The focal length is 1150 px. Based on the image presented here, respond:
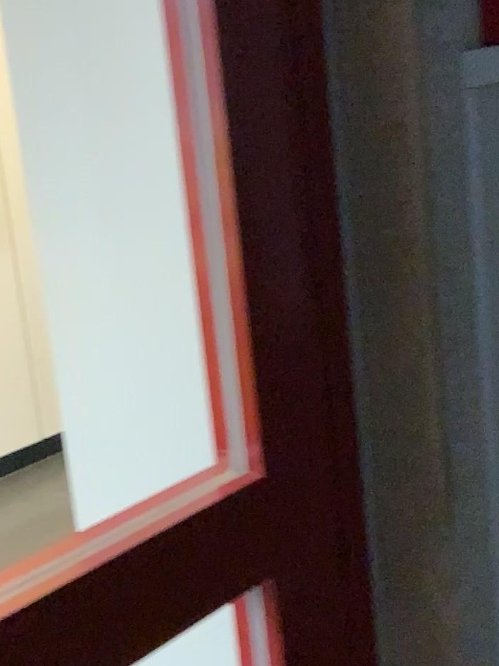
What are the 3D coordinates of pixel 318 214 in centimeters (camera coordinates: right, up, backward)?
(6, 10, -98)

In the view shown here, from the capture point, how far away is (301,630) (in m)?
1.03

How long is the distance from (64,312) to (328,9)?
2.27ft

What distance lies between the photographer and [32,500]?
3890 mm

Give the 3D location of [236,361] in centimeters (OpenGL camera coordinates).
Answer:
(-1, -2, -96)

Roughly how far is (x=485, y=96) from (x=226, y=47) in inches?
11.4

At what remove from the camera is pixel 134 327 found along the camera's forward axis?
58.6 inches

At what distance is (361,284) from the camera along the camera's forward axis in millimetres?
1018

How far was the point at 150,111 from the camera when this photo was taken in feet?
4.42

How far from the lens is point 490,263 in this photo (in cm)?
110

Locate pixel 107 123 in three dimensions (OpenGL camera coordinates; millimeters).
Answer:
(-175, 258, -1410)

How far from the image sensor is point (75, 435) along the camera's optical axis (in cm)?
157

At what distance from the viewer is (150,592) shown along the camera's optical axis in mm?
869

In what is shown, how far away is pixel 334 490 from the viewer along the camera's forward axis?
1.03 meters
